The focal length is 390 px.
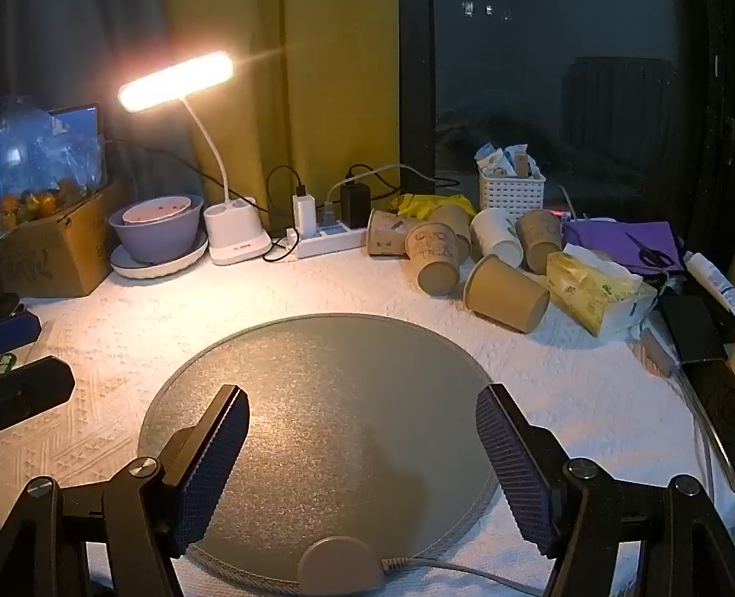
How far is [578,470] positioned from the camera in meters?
0.07

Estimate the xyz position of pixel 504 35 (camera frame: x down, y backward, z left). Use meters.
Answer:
(-0.498, -0.589, -0.265)

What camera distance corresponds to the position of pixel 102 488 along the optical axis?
2.53 inches

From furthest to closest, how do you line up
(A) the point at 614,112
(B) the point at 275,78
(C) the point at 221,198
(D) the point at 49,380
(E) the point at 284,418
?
(A) the point at 614,112
(C) the point at 221,198
(B) the point at 275,78
(E) the point at 284,418
(D) the point at 49,380

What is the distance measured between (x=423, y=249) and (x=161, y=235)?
15.21 inches

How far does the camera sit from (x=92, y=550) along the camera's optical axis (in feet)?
0.61

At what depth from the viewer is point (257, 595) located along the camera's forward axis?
182mm

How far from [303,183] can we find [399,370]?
1.287 ft

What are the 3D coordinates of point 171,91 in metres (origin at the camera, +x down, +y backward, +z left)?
(-0.261, -0.400, 0.249)

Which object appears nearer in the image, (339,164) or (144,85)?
(144,85)

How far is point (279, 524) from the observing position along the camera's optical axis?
0.743 ft

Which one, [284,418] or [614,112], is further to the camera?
[614,112]

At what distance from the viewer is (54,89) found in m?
0.47

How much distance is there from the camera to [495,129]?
69.0cm

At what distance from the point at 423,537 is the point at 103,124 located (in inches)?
30.77

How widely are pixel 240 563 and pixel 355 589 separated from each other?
0.08 meters

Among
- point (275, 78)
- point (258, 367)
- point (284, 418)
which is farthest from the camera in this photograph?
point (275, 78)

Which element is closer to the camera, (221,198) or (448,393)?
(448,393)

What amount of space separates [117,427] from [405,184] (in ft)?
1.90

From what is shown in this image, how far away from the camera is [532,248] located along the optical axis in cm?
50.2

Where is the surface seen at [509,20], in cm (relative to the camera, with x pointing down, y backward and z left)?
(-52.9, -57.3, -27.6)

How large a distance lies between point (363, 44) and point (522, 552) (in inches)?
24.98

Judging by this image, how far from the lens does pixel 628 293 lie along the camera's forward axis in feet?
1.17
